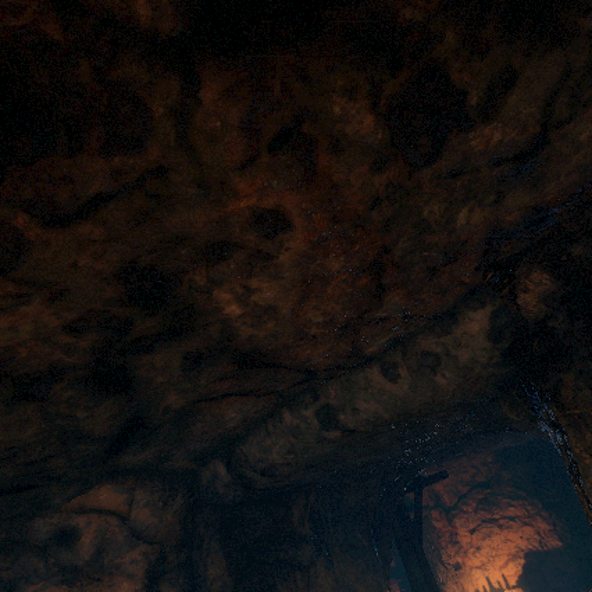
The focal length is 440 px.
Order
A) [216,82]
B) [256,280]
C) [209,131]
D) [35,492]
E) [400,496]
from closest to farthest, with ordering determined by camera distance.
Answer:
[216,82], [209,131], [256,280], [35,492], [400,496]

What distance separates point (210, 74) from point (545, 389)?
14.4 ft

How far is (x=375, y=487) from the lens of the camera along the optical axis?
902 centimetres

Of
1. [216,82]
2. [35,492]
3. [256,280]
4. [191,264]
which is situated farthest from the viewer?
[35,492]

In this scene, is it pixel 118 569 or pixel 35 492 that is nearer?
pixel 35 492

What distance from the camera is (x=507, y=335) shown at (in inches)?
198

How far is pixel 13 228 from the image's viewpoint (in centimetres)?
249

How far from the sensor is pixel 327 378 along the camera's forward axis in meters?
6.06

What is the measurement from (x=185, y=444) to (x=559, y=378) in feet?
16.3

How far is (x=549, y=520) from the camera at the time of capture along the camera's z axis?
1177 centimetres

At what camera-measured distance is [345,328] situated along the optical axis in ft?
16.4

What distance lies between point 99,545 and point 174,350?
388 cm

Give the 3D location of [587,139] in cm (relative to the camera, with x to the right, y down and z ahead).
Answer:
(223, -118, 342)

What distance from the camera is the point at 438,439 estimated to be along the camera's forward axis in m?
8.21

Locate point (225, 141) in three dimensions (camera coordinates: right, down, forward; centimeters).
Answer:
(-39, -86, 266)

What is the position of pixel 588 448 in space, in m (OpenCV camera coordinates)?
(2.95, 1.53, 4.19)

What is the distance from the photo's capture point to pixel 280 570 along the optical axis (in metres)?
7.19

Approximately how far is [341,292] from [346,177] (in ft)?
4.76

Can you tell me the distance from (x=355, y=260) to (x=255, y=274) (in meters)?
0.90

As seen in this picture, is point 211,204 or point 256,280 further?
point 256,280

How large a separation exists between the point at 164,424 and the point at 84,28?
15.2 ft

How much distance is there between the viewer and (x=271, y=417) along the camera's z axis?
6658 millimetres

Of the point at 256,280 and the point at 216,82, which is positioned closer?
the point at 216,82
